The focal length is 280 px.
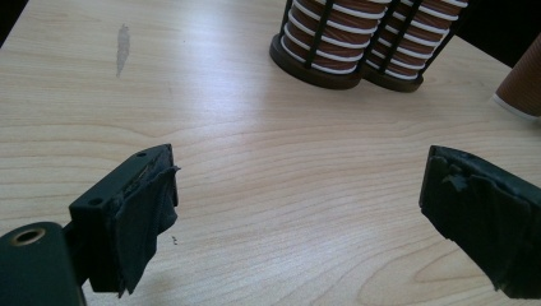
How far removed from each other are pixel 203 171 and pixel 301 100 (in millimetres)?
124

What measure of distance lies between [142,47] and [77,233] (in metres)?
0.220

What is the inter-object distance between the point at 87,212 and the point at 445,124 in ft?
1.082

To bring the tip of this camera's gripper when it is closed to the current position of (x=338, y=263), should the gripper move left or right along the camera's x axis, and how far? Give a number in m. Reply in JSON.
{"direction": "right", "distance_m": 0.025}

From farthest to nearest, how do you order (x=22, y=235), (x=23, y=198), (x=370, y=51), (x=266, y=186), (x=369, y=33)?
(x=370, y=51) → (x=369, y=33) → (x=266, y=186) → (x=23, y=198) → (x=22, y=235)

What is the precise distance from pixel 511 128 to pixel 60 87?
18.10 inches

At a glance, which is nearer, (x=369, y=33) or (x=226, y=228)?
(x=226, y=228)

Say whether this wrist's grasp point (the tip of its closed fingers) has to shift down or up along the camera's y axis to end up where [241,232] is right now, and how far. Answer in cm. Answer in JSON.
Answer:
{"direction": "down", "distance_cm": 3.2}

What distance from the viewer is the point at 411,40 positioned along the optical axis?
0.290m

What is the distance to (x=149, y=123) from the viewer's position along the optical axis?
17.6 centimetres

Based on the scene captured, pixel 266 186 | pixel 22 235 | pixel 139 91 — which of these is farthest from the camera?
pixel 139 91

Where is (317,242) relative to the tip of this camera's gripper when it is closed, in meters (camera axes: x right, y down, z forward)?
(0.015, 0.040, 0.031)

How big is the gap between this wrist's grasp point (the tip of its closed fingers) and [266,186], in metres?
0.053

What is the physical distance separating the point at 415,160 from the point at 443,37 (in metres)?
0.167

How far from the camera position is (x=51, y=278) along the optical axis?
47mm

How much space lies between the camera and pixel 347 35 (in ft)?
0.816

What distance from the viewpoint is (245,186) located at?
0.523 feet

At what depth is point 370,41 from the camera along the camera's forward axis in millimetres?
278

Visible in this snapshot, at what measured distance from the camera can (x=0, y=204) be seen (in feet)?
0.382

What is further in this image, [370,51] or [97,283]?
[370,51]

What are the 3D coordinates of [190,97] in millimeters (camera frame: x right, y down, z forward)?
(-60, -42, 206)

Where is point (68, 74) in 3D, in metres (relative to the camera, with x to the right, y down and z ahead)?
(-0.138, -0.054, 0.187)

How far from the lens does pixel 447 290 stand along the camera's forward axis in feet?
0.475

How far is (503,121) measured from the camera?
344 millimetres

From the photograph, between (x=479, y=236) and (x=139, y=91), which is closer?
(x=479, y=236)

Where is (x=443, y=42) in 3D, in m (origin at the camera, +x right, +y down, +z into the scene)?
(0.196, -0.126, 0.312)

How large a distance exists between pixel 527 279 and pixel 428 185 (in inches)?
1.35
